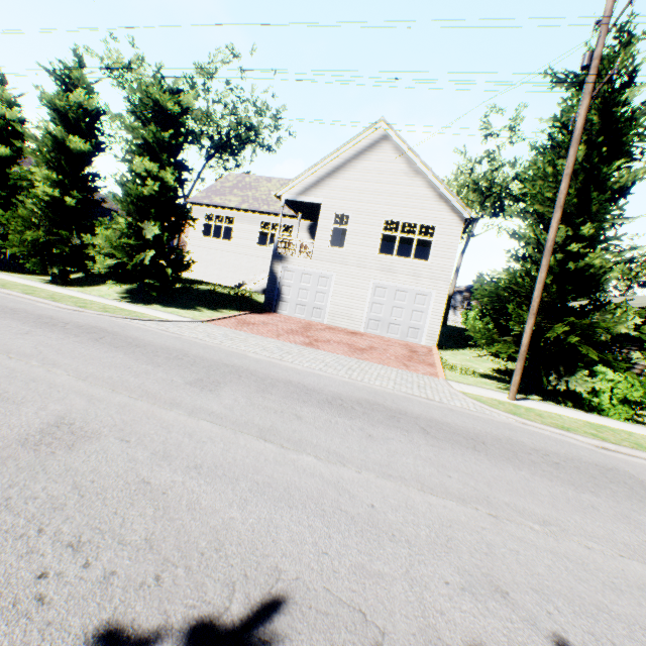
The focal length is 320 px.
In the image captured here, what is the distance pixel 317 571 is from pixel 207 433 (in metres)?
2.47

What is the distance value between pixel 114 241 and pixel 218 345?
9.38 meters

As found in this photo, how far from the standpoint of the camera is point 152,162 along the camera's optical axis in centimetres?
1543

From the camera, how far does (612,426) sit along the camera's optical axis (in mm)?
8977

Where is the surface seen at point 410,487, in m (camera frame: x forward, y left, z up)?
(4.07, -1.10, -2.07)

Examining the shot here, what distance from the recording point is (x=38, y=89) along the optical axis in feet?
50.7

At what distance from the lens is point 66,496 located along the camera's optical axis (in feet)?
9.41

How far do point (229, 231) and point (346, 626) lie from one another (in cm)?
3276

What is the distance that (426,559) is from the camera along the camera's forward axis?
115 inches

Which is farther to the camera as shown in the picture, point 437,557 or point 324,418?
point 324,418

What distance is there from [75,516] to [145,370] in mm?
4116

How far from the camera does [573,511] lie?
13.9 feet

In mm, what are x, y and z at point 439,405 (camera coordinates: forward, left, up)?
(8008, -2890, -2039)

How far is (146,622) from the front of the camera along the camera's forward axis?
78.6 inches

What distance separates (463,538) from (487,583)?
1.72 feet

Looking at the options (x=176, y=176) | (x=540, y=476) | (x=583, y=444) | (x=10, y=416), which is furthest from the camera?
(x=176, y=176)

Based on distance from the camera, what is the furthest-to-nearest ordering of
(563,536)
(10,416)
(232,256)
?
(232,256) → (10,416) → (563,536)

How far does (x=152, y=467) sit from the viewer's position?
11.4ft

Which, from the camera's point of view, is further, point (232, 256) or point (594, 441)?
point (232, 256)

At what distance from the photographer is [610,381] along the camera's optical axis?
10070 mm

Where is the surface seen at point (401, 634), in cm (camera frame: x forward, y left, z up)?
(222, -54, -214)

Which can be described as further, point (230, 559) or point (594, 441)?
point (594, 441)

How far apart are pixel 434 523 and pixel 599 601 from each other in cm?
141
